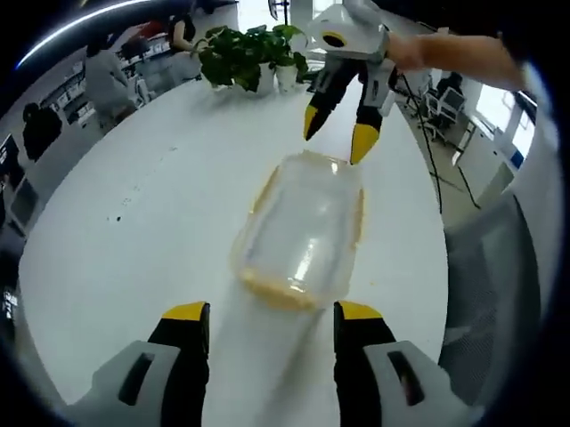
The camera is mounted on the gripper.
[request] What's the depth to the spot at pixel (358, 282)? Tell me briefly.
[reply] From where the picture was taken, the spot at pixel (358, 282) is about 21.4 cm away.
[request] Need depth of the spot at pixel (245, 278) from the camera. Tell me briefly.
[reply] The spot at pixel (245, 278) lies at roughly 21.6 cm from the camera.
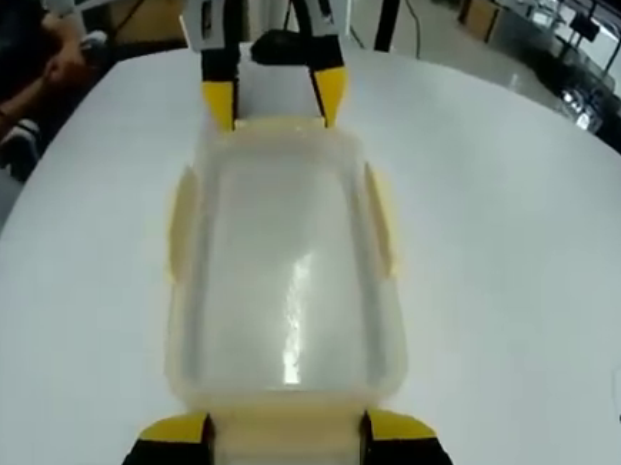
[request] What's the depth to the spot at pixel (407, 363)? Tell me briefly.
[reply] From where the picture was taken, the spot at pixel (407, 363) is about 15.1 cm away.
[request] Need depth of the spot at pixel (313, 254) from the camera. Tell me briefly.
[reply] The spot at pixel (313, 254) lies at roughly 16.7 cm from the camera.
